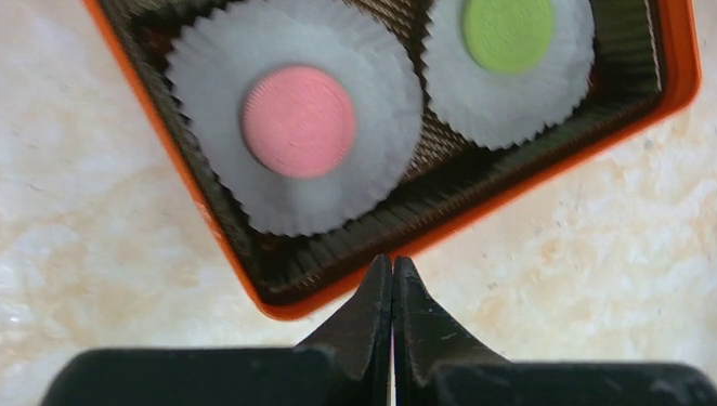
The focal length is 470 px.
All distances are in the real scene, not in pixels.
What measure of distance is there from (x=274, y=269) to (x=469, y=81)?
0.11 metres

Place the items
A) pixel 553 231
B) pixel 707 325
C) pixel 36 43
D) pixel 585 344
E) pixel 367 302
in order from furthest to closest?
1. pixel 707 325
2. pixel 585 344
3. pixel 553 231
4. pixel 36 43
5. pixel 367 302

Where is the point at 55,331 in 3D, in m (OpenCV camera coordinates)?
(-0.118, 0.050, 0.189)

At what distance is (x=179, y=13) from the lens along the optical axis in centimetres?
16.5

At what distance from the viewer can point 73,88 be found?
176mm

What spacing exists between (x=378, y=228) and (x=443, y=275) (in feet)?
0.23

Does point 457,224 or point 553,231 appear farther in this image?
point 553,231

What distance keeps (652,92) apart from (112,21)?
8.23 inches

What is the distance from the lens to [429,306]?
0.336 ft

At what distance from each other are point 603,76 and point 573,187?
0.06 m

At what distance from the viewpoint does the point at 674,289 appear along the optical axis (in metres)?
0.28

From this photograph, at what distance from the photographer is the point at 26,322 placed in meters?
0.19

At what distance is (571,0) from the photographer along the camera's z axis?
8.16 inches

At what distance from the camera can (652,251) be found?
273 mm

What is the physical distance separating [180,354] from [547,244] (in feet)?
0.80

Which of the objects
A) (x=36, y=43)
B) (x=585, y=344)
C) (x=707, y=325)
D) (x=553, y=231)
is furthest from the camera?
(x=707, y=325)

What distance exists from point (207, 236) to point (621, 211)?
223 millimetres

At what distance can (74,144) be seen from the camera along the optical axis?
0.18 metres

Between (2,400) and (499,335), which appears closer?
(2,400)

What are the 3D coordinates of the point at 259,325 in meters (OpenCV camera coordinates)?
(-0.044, 0.055, 0.212)

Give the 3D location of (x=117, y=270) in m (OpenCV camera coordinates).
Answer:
(-0.095, 0.027, 0.191)

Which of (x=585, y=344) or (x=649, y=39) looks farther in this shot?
(x=585, y=344)

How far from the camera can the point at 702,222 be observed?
0.923ft
